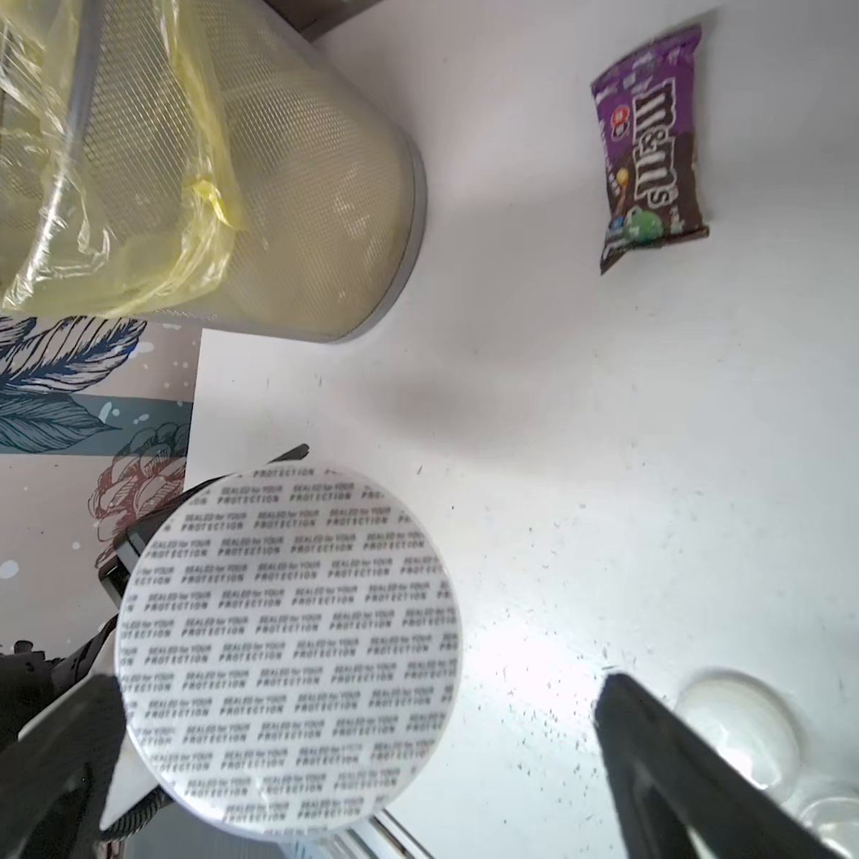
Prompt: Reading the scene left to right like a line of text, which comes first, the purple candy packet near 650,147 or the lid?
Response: The lid

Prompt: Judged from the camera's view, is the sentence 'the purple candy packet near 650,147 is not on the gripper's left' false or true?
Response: True

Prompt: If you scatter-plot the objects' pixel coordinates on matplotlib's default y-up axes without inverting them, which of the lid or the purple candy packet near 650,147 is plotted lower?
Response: The purple candy packet

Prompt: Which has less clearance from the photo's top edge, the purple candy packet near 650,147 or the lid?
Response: The purple candy packet

